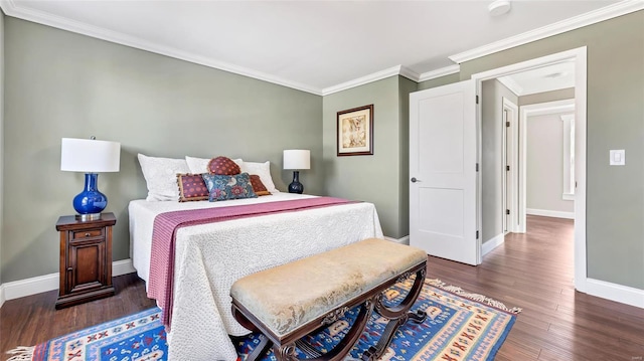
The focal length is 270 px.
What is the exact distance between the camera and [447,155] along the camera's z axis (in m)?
3.18

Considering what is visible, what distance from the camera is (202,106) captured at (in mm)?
3197

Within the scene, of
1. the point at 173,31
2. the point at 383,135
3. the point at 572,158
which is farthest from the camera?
the point at 572,158

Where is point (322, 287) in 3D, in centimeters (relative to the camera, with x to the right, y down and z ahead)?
(0, 52, 130)

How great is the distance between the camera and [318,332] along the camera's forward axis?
171cm

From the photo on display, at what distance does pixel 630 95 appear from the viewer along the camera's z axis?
212cm

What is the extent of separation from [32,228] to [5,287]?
0.46m

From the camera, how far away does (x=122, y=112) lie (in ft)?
8.70

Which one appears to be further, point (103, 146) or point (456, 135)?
point (456, 135)

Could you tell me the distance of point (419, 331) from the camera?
1.73 meters

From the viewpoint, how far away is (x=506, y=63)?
278 cm

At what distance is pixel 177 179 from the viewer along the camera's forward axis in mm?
2631

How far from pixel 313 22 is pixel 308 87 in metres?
1.90

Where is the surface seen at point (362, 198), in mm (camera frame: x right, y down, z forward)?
(612, 272, 4035)

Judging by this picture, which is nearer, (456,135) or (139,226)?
(139,226)

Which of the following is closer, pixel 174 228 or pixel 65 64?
pixel 174 228

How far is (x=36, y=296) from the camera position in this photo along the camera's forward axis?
221 cm

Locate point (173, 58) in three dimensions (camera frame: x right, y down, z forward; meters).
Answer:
(-1.65, -1.35, 2.98)

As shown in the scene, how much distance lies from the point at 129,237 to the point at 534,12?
422 centimetres

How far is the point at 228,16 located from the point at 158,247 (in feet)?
6.42

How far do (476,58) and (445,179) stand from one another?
54.6 inches

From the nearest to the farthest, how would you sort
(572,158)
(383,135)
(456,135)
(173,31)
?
(173,31), (456,135), (383,135), (572,158)

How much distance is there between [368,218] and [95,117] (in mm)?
2700
